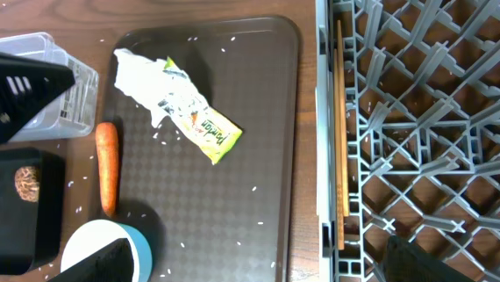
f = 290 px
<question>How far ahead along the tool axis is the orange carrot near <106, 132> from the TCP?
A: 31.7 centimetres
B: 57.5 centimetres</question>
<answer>A</answer>
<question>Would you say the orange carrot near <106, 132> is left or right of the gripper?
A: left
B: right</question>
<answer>A</answer>
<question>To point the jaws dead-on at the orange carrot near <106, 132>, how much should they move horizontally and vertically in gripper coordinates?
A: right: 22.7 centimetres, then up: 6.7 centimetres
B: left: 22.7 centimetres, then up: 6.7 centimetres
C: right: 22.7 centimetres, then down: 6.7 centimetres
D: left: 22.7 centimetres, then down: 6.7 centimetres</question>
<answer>D</answer>
